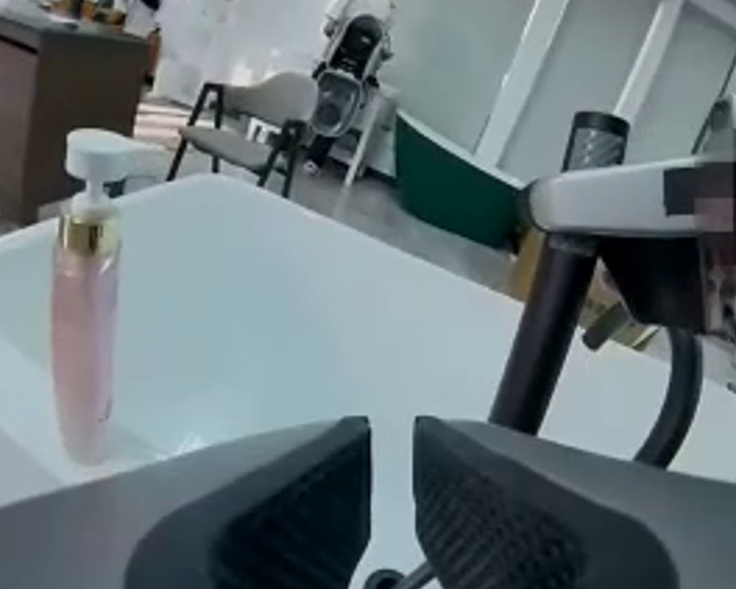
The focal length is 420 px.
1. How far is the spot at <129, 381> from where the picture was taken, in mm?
778 mm
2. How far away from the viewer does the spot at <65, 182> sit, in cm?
121.8 cm
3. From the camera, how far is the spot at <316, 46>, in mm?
3341 mm
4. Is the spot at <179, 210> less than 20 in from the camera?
no
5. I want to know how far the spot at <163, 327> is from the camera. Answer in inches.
32.4 in
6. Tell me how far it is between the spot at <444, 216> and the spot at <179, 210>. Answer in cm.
256.6 cm
